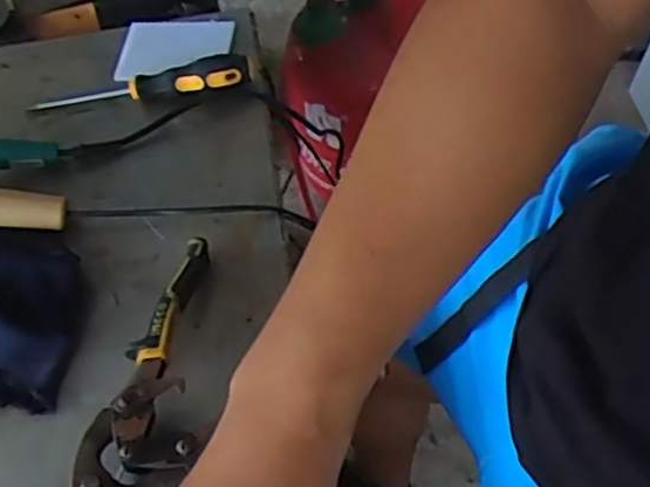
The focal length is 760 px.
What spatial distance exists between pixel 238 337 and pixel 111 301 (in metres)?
0.100

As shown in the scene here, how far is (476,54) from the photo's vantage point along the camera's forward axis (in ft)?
1.026

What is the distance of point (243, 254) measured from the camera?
1.923ft

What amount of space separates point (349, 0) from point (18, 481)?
0.891 m

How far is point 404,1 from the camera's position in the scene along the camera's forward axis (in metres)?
1.177

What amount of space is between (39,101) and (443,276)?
494 millimetres

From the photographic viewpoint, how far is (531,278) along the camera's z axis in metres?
0.489

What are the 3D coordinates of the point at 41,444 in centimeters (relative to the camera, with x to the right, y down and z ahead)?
(-18.4, 13.0, 49.9)

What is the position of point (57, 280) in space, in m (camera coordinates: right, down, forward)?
(-0.189, 0.026, 0.544)

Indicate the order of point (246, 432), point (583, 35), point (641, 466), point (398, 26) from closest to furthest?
point (246, 432)
point (583, 35)
point (641, 466)
point (398, 26)

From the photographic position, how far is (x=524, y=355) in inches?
17.54

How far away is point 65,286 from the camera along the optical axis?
0.540 m

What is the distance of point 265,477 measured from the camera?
0.915 feet

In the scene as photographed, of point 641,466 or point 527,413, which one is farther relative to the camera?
point 527,413

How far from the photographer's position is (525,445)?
1.472 ft

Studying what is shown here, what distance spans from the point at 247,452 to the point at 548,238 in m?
0.274

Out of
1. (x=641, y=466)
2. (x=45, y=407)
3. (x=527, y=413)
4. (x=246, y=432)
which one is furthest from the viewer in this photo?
(x=45, y=407)

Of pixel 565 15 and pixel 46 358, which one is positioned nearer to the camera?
pixel 565 15

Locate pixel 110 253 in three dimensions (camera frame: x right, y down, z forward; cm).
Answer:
(-16.6, 0.8, 59.4)

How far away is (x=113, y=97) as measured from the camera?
0.681 meters

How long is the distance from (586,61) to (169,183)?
0.386 metres

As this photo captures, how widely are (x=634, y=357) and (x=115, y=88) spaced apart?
50.3 cm
